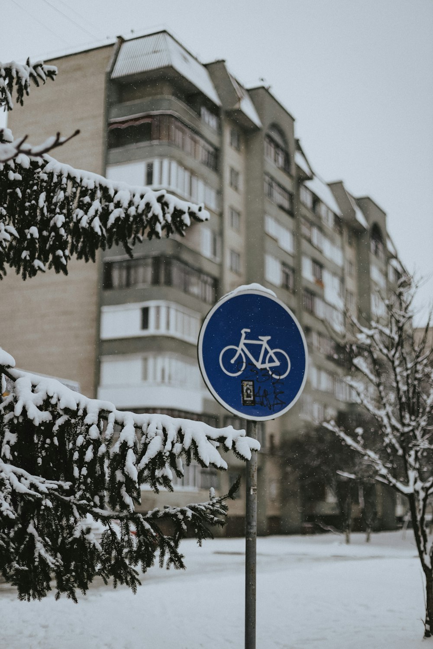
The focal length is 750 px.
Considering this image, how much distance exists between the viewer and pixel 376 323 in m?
9.29

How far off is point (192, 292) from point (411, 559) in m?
17.0

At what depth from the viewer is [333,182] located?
53.8m

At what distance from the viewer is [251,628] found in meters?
4.05

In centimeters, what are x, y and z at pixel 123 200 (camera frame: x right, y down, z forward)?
(-60, -80, 479)

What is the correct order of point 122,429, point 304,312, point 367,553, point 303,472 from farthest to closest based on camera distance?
point 304,312
point 303,472
point 367,553
point 122,429

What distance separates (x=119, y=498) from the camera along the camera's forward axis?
13.1 feet

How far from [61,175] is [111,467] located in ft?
6.41

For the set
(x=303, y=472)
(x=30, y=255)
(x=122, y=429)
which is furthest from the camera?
(x=303, y=472)

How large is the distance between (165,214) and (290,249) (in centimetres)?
3885

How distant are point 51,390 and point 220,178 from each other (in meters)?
33.8

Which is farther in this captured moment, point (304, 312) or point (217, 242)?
point (304, 312)

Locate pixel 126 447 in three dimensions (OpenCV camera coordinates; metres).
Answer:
(-0.48, 0.65, 3.96)

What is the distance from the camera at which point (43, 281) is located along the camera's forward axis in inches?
1302

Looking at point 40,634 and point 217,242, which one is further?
point 217,242

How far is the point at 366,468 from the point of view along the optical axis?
32875mm

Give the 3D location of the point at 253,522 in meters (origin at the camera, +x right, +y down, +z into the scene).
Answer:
(0.20, 1.07, 4.03)

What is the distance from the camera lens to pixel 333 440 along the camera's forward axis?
35750 millimetres

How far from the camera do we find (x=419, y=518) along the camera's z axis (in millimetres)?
7691

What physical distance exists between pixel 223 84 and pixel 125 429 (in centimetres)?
3520

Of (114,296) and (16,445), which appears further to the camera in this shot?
(114,296)

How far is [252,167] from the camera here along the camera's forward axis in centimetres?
3953

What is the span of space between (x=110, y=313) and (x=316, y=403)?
17.4m
